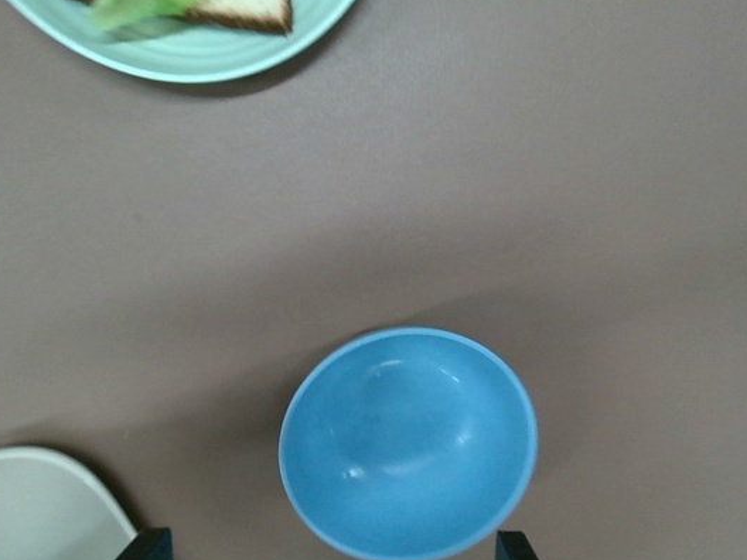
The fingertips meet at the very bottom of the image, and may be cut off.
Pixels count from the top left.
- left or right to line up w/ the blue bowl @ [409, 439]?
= right
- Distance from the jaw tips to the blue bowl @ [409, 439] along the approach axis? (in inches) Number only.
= 6.3
